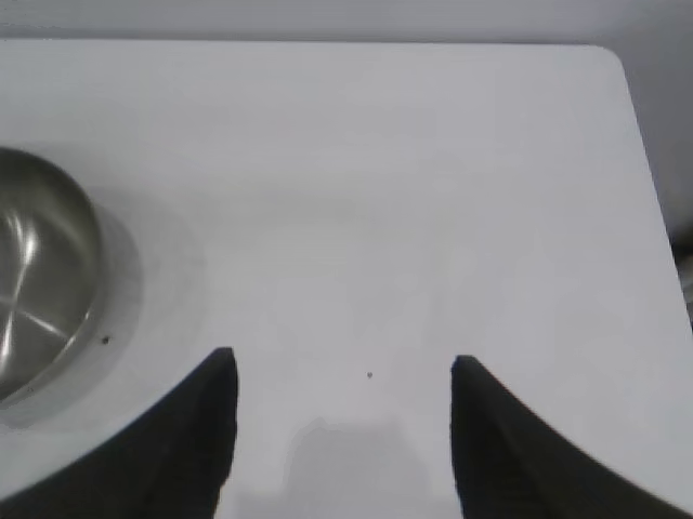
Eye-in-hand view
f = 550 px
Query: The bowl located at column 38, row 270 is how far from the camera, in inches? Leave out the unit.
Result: 18.7
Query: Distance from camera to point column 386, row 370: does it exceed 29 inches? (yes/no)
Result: no
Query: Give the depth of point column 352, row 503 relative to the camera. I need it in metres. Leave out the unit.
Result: 0.410
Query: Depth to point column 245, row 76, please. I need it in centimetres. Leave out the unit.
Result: 57.1
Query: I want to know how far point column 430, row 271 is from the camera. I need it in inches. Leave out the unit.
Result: 19.1
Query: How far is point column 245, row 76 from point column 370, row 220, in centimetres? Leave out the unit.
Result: 20.8
